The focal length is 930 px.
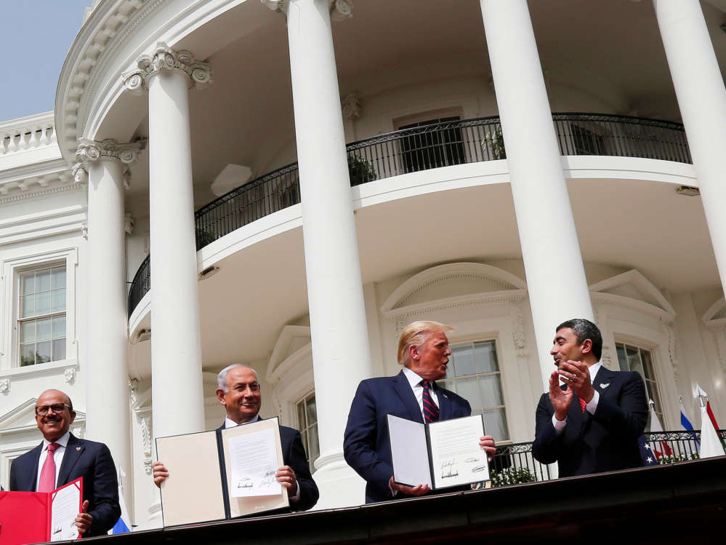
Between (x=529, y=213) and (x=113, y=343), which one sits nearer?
(x=529, y=213)

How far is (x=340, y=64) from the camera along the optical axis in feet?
54.1

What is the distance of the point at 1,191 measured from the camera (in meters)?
20.1

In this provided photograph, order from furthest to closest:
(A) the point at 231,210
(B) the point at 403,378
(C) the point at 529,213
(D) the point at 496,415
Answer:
(A) the point at 231,210
(D) the point at 496,415
(C) the point at 529,213
(B) the point at 403,378

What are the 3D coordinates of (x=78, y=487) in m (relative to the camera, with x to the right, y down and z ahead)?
(-1.63, 1.23, 5.34)

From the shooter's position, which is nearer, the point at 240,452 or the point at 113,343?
the point at 240,452

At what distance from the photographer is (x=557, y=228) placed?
36.6ft

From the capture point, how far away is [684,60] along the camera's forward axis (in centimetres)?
1269

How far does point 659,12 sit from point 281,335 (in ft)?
27.6

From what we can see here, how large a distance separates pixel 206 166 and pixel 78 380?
496cm

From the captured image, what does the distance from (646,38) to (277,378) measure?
9086 mm

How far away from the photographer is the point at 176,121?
46.5ft

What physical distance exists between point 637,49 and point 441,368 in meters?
13.2

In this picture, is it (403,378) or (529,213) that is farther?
(529,213)

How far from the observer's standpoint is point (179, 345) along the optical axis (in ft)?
41.8

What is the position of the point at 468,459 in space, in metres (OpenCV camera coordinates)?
(0.51, 0.91, 4.50)

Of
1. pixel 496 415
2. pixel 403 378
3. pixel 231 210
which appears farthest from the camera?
pixel 231 210

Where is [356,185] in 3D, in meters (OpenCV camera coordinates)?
(-0.09, -1.23, 13.22)

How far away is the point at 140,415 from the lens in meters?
18.6

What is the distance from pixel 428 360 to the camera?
518 centimetres

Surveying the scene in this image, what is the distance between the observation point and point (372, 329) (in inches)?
612

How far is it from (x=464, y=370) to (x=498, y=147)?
12.0 feet

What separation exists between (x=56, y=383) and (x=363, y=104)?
8205 millimetres
